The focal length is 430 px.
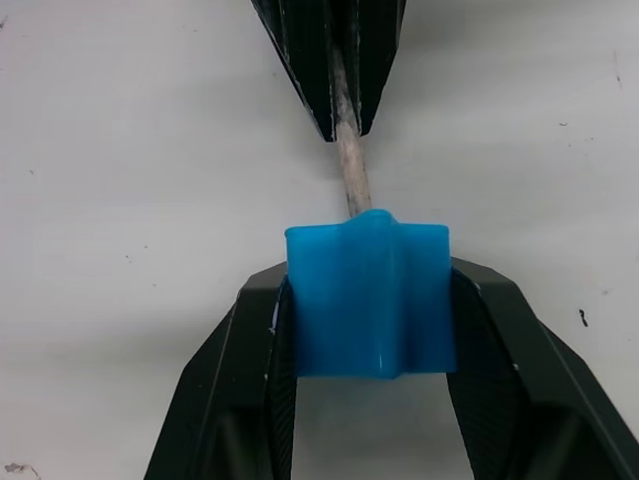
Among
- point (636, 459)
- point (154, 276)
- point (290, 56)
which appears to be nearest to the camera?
point (636, 459)

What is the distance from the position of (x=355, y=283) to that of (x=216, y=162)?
0.168ft

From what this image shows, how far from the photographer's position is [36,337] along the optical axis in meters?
0.099

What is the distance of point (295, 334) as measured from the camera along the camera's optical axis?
0.266ft

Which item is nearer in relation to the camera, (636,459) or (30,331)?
(636,459)

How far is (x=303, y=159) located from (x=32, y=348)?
3.05 inches

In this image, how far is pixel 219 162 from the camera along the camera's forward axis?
0.108m

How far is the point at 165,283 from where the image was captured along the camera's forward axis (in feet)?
0.336

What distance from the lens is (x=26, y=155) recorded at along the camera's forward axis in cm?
11.0

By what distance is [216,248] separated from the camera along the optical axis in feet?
0.341

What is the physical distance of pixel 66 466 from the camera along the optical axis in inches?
3.69

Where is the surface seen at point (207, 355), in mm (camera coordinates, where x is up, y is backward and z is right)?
(-18, -66, -17)

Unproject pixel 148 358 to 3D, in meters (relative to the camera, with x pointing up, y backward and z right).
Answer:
(-0.027, -0.099, -0.039)

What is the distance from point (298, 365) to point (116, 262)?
0.176ft

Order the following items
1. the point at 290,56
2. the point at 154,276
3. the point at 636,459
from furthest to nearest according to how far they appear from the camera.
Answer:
the point at 154,276
the point at 290,56
the point at 636,459

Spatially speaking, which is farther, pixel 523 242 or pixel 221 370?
pixel 523 242

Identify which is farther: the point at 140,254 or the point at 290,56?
the point at 140,254

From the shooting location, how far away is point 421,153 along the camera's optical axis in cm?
10.7

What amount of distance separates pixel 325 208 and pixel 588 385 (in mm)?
65

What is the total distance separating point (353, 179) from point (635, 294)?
75mm

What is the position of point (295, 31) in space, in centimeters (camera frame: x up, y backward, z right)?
(3.9, -7.9, -0.4)

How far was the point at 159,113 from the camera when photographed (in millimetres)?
111

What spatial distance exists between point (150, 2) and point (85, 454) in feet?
0.382
